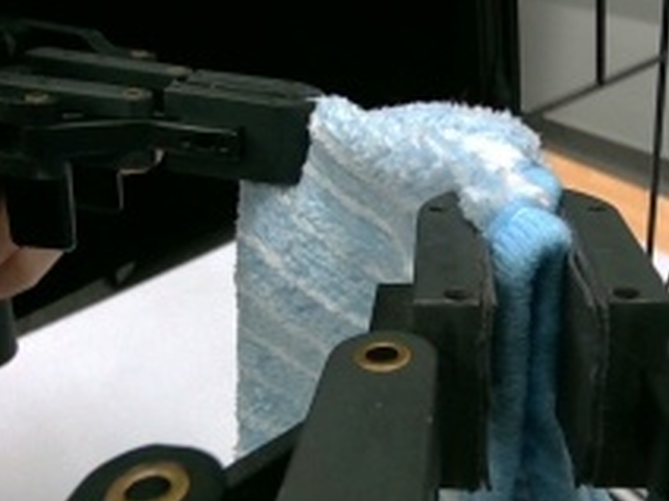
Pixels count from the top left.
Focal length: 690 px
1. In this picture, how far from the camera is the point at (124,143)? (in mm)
186
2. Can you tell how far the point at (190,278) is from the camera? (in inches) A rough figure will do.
22
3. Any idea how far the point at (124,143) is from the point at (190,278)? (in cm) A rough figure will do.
39
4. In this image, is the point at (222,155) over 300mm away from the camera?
no
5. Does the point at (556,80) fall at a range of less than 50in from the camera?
no
